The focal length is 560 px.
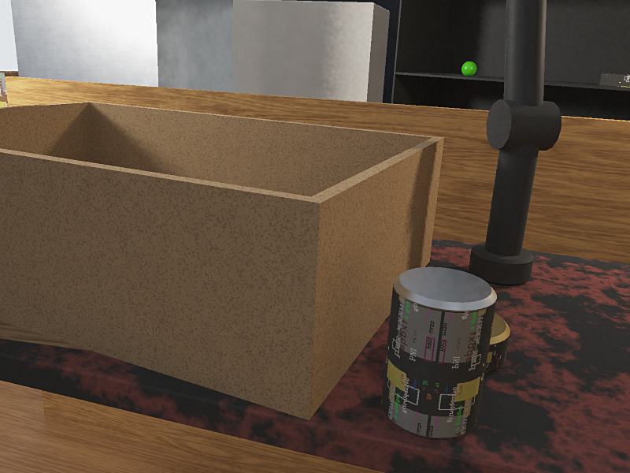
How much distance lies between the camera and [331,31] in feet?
7.167

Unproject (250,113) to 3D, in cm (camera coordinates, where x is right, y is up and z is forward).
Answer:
(-12.9, 24.7, 112.8)

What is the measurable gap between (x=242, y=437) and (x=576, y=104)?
1.454 meters

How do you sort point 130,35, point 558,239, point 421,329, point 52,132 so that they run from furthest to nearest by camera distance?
point 130,35
point 558,239
point 52,132
point 421,329

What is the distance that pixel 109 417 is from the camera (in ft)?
4.845

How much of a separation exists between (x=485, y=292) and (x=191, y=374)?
24.4cm

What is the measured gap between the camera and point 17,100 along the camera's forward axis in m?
1.276

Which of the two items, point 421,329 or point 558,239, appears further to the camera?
point 558,239

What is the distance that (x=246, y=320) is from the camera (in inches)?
16.76

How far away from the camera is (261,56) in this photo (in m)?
2.292

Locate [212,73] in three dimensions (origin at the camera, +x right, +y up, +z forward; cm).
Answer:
(-36.8, 58.2, 201.2)

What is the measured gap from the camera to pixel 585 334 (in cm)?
58.6

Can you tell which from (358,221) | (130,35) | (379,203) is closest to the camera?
(358,221)

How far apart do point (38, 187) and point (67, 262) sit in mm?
69

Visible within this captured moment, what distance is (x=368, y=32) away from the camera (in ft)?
7.046

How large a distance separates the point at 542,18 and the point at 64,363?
0.623 meters

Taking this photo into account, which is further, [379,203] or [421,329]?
[379,203]

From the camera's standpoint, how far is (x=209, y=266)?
42.6cm

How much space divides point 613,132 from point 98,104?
865 mm

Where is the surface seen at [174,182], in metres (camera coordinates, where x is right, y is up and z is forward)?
(-0.105, 0.040, 0.419)

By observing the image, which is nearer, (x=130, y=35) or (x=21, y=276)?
(x=21, y=276)

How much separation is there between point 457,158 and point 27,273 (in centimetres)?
76.4

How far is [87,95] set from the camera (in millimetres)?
1222
